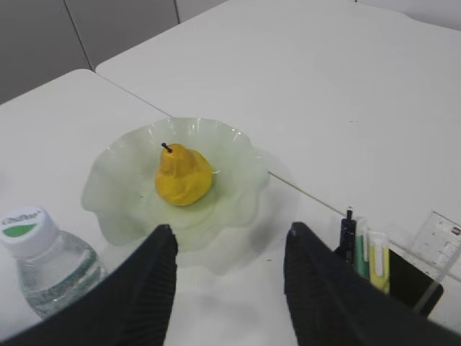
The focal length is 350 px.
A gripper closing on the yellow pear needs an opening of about 7.0 centimetres.
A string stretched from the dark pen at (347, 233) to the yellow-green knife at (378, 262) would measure 3.5 centimetres.
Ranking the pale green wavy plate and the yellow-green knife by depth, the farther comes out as the pale green wavy plate.
